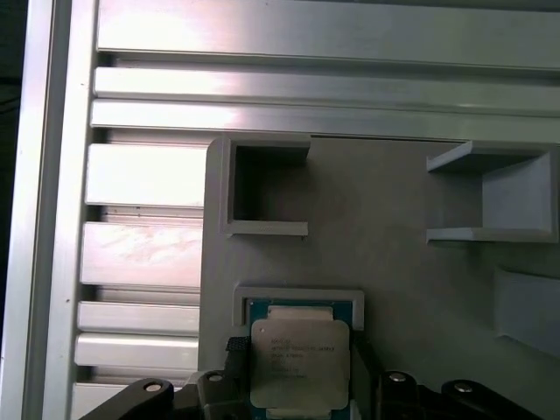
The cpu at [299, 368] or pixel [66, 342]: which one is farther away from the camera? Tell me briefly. Ranking the cpu at [299, 368] and pixel [66, 342] by depth, the farther comes out as pixel [66, 342].
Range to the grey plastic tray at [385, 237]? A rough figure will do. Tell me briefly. The grey plastic tray at [385, 237] lies at roughly 17 centimetres from the camera.
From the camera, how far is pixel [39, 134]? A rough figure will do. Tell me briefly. The range from the camera to pixel [39, 134] is 17 centimetres.
